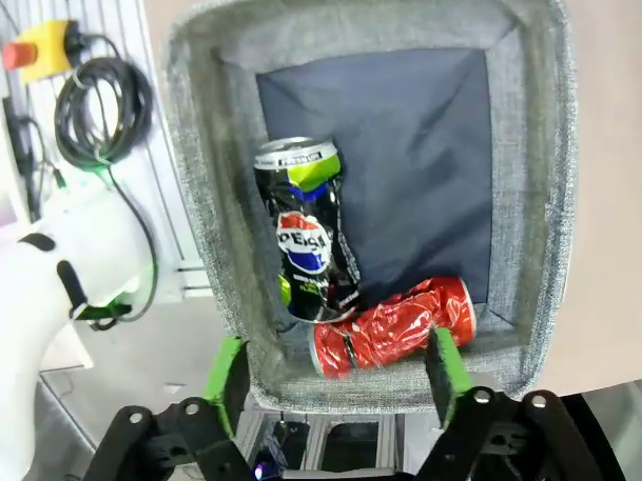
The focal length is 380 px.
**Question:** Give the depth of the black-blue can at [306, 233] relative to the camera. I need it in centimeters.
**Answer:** 25.6 cm.

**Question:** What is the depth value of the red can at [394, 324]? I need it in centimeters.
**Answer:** 28.3 cm.

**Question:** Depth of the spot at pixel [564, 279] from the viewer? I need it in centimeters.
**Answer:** 20.2 cm.

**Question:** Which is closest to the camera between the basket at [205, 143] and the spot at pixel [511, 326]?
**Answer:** The basket at [205, 143].

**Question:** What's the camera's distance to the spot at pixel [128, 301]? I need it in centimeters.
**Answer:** 54.5 cm.

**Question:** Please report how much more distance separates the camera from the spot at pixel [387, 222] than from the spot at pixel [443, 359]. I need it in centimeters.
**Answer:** 16.9 cm.

